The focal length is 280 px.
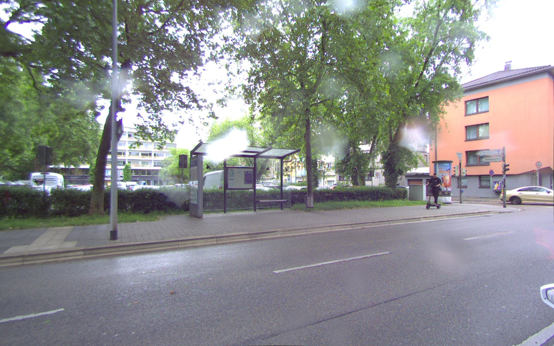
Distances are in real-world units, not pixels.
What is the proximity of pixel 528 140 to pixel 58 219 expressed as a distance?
1451 inches

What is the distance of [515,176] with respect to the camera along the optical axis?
28.7m

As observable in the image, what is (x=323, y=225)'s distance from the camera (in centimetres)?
958

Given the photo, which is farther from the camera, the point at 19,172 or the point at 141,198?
the point at 19,172

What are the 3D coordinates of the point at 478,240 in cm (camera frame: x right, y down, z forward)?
(521, 163, 743)

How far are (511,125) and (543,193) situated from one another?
10.5 metres

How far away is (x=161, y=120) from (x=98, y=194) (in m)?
5.68

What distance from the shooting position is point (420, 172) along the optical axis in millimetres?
37009

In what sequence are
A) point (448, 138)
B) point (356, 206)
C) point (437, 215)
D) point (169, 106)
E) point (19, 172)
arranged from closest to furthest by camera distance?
point (437, 215) → point (169, 106) → point (356, 206) → point (448, 138) → point (19, 172)

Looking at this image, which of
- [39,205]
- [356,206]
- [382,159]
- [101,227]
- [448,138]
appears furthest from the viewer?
[448,138]

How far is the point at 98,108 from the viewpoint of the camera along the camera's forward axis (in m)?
21.4

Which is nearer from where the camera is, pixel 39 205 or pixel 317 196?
pixel 39 205

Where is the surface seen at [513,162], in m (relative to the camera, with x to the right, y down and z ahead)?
(23.65, -1.22, 28.72)

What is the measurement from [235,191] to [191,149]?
4543mm

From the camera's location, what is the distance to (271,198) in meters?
13.6

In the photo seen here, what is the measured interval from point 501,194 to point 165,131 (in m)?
25.8

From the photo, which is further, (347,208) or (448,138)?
(448,138)

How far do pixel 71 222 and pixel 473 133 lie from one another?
1474 inches

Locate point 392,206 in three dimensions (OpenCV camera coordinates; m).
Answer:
(6.07, 1.60, 15.22)

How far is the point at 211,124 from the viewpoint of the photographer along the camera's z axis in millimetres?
45377

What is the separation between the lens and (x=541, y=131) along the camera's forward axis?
26.9 m

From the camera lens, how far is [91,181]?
35.5ft

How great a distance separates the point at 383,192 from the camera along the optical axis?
68.6 ft
